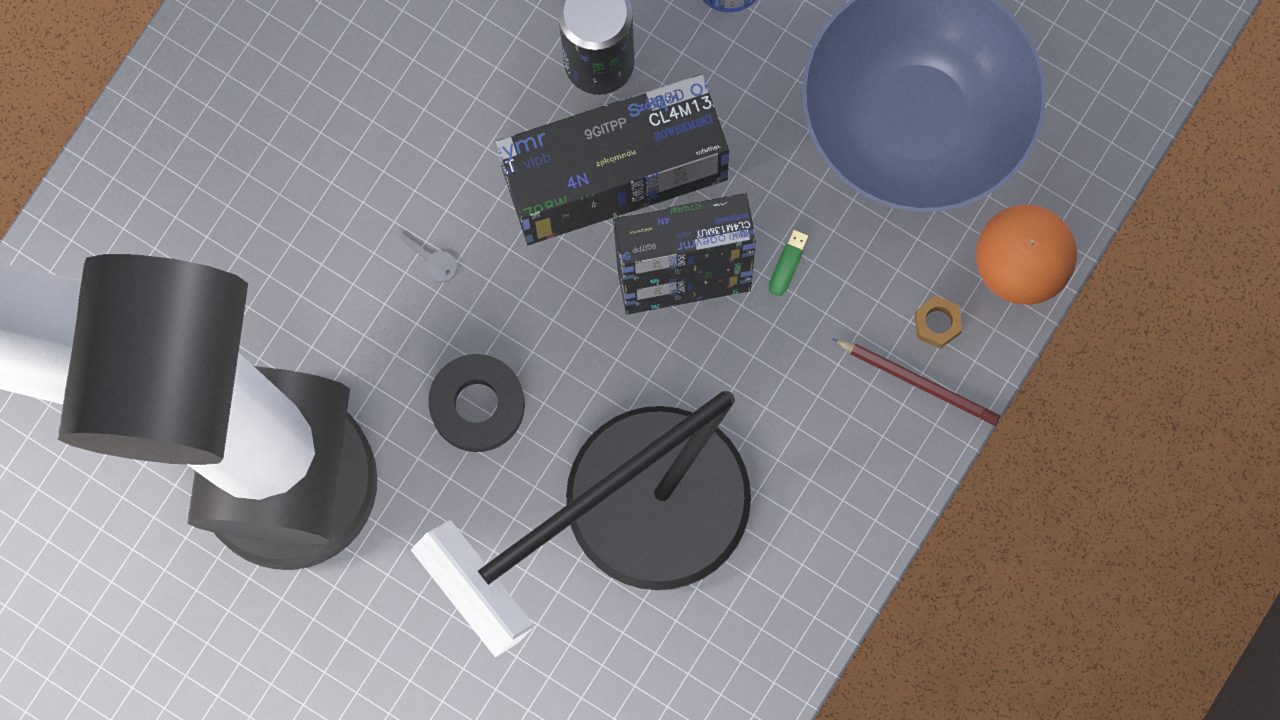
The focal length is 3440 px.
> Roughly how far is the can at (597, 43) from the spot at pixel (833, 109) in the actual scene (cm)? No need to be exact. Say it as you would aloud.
twenty-one centimetres
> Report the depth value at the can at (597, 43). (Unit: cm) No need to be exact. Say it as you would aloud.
two hundred forty-four centimetres
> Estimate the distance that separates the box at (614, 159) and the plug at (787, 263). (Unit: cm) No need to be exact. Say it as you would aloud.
sixteen centimetres
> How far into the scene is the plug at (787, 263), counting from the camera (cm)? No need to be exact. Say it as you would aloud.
two hundred fifty-four centimetres
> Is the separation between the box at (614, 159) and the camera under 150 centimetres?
no
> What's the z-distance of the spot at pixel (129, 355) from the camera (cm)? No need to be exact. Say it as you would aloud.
two hundred one centimetres
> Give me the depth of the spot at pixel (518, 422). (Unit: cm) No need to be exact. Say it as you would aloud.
two hundred fifty-one centimetres
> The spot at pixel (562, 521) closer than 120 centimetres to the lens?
no
